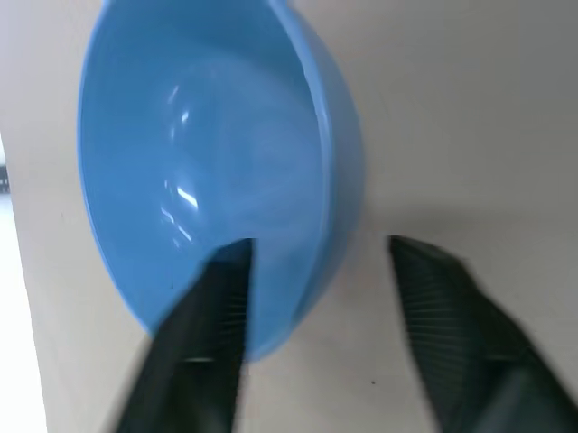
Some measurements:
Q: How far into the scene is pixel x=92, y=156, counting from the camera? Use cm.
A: Maybe 17.3 cm.
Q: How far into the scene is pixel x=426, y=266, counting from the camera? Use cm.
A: Maybe 8.1 cm.
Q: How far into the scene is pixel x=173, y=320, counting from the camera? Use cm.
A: Maybe 7.0 cm.
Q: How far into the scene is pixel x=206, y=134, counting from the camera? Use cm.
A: Maybe 17.8 cm.
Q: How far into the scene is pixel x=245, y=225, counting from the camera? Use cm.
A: Maybe 17.1 cm.
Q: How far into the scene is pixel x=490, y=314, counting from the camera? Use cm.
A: Maybe 6.8 cm.
